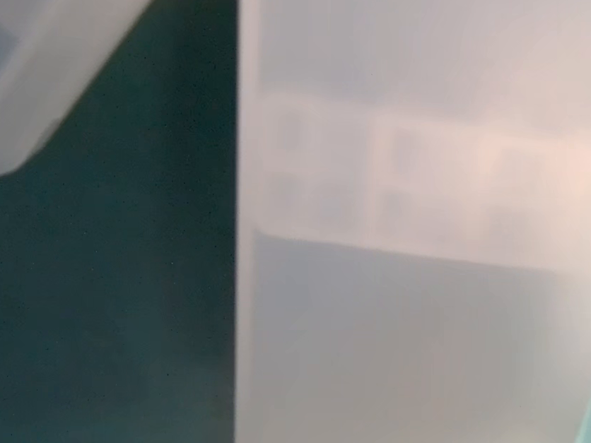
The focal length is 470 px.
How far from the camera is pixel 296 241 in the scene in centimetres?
8.6

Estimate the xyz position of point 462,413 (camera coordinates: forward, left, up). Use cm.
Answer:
(9.9, -3.6, -3.9)

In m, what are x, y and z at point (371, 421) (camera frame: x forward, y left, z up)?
(0.102, -0.017, -0.040)

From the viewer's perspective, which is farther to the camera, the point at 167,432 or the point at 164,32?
the point at 167,432

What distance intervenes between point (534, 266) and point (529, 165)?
1.9cm

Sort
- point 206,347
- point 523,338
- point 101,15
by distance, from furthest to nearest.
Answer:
point 206,347, point 523,338, point 101,15

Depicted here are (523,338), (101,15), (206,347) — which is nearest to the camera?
(101,15)

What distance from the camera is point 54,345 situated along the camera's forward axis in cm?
11.6

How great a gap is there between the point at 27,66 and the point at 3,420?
8.9 cm

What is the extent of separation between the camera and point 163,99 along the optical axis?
8.8 cm

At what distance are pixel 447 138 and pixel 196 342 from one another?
0.07 m

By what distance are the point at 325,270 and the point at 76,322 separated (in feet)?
0.19

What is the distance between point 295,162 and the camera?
0.08 meters

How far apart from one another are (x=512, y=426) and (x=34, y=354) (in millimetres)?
106

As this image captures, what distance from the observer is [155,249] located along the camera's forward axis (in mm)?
103

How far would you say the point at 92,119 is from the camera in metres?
0.09

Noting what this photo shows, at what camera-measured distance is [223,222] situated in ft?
0.32

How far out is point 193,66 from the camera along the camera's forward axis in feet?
0.28

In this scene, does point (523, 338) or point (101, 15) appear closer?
point (101, 15)

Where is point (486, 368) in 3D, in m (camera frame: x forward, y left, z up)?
(0.093, -0.040, -0.029)

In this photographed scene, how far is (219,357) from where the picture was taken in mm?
115
